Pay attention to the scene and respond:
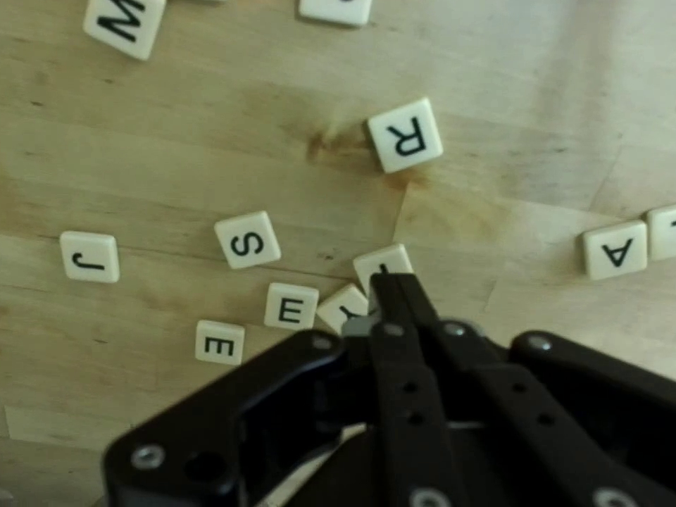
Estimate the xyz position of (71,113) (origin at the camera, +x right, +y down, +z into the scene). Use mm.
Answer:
(-83, -44, 155)

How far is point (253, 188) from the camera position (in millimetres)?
171

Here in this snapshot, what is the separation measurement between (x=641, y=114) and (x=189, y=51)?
13.5cm

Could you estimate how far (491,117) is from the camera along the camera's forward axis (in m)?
0.160

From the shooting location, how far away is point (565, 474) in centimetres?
7.6

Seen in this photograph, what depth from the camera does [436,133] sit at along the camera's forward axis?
160 mm

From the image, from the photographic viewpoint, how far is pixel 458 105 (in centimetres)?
15.8

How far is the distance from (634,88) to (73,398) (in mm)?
241

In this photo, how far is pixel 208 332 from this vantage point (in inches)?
7.78

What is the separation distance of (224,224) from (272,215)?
1.7 centimetres

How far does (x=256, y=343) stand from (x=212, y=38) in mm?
115

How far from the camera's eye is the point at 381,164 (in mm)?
167

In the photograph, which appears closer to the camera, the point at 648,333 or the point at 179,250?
the point at 179,250

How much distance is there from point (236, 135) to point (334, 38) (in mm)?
41

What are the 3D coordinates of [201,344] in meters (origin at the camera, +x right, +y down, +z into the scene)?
(-0.054, 0.036, 0.200)

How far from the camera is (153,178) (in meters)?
0.168

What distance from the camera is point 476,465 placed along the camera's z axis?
3.45 inches

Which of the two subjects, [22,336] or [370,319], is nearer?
[370,319]

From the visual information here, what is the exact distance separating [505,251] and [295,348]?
99mm

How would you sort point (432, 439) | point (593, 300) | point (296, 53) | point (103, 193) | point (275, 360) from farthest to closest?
1. point (593, 300)
2. point (103, 193)
3. point (296, 53)
4. point (275, 360)
5. point (432, 439)

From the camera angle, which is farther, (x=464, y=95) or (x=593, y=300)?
(x=593, y=300)

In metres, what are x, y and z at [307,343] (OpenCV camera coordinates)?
(-0.007, 0.021, 0.118)

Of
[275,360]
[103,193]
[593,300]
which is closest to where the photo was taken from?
[275,360]
